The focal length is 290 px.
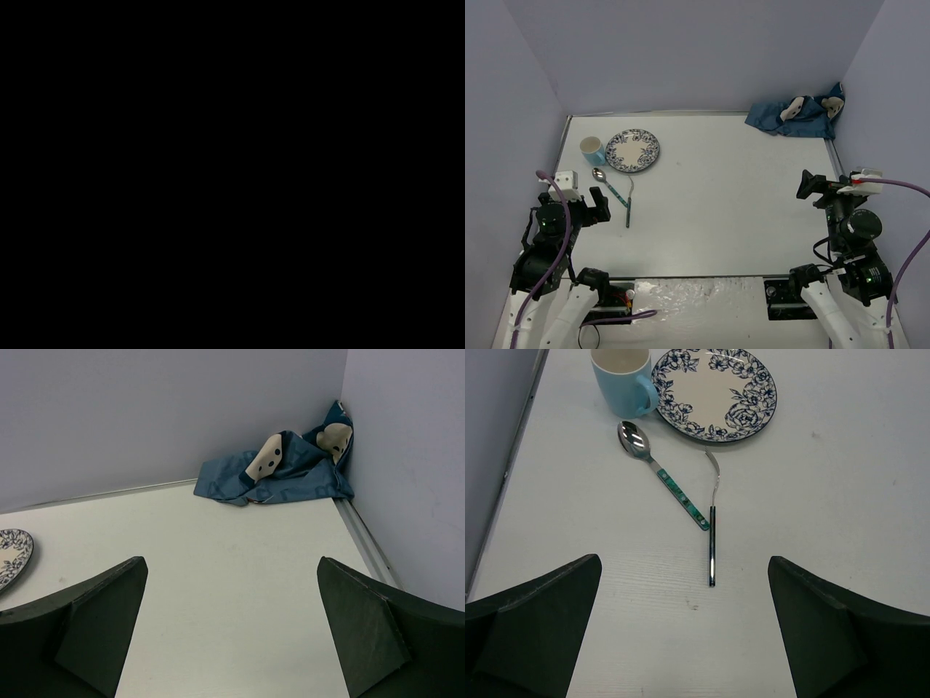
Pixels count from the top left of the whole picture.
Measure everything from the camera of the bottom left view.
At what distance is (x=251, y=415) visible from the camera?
26.80 inches

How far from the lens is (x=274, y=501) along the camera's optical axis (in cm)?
67.7

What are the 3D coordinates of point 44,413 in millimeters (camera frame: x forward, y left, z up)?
(633, 415, 244)

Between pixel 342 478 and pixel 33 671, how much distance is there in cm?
71.2

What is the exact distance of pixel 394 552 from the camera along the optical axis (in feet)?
1.80

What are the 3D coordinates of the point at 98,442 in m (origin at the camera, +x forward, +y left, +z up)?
(0.697, 0.323, 0.196)

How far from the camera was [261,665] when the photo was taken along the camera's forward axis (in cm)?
43.6

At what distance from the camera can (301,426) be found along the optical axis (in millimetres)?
712

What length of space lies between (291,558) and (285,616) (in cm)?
12.1

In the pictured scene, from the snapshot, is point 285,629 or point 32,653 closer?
point 32,653

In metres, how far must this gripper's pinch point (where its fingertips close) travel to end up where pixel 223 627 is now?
0.37

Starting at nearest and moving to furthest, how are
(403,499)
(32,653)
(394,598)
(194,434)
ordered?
1. (32,653)
2. (394,598)
3. (403,499)
4. (194,434)

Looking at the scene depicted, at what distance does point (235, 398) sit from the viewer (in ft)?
2.13

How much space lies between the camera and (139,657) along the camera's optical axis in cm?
46.5

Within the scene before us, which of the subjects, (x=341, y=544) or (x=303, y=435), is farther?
(x=303, y=435)

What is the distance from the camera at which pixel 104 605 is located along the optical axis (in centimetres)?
10.3

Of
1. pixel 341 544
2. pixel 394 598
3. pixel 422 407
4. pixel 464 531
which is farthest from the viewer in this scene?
pixel 341 544

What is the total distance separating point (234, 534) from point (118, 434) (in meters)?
0.37

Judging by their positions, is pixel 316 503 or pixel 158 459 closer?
pixel 316 503

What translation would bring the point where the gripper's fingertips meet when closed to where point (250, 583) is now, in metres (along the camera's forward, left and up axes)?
(0.386, -0.038, -0.093)

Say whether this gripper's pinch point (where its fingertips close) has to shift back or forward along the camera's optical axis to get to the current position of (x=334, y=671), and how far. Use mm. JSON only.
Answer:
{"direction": "forward", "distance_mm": 268}

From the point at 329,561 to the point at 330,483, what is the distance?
1.966ft

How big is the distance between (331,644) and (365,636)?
39.8cm

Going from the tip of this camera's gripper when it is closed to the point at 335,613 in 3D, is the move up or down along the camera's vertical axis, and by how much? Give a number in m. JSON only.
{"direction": "down", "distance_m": 0.018}

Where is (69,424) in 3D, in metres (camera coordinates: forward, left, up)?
(0.659, 0.374, 0.226)

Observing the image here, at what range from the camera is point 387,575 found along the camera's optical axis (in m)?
0.53

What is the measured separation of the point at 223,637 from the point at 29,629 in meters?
0.44
